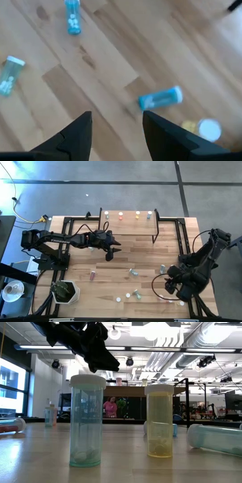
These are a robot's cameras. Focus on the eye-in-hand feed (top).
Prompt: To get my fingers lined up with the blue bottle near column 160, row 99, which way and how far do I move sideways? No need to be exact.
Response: 76 millimetres to the right, approximately.

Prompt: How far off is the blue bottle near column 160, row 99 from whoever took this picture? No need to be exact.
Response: It's 255 millimetres away.

